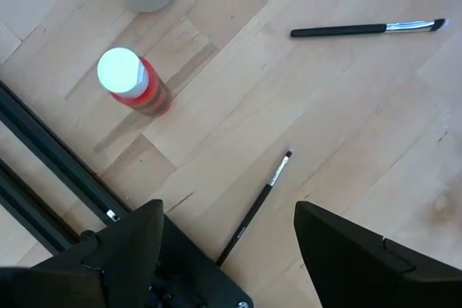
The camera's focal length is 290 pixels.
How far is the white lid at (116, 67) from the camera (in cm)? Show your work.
True size ≈ 3.1 cm
Edges: (103, 54), (141, 92)
Size in the image = √((141 − 103)² + (92 − 54)²) = 54 px
Distance = focal length × true size ÷ size in the image = 290 × 3.1 ÷ 54 = 16.6 cm
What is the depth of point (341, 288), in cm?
7.9
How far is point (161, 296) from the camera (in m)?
0.21
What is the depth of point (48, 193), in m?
0.28
